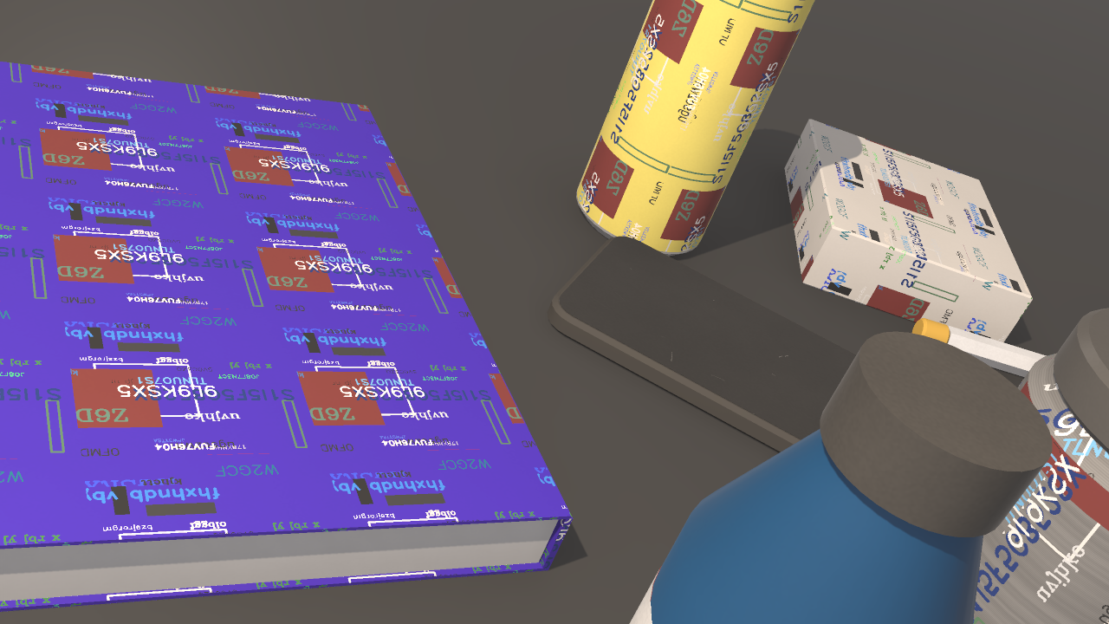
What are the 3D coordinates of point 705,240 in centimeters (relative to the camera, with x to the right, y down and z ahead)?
(6.2, -2.9, 50.2)

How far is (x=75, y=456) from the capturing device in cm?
27.3

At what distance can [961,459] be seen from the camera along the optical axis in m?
0.17

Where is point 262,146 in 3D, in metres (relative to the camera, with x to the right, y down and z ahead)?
(-0.096, -0.055, 0.406)

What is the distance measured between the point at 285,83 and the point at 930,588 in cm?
37.5

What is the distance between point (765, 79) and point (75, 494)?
0.28 meters

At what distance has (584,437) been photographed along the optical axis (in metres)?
0.37

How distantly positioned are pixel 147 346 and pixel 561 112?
286mm

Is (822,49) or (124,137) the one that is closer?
(124,137)

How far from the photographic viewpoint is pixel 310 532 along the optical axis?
27.9cm

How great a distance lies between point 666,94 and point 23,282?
0.741ft

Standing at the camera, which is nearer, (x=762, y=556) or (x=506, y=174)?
(x=762, y=556)

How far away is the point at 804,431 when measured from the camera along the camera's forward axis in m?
0.40

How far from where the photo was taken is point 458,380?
340 mm

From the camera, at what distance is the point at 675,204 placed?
459mm

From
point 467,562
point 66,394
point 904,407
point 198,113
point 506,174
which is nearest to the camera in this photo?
point 904,407

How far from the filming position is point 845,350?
0.45 meters

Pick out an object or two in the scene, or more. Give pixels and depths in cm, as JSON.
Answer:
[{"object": "box", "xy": [900, 234], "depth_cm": 50.0}]
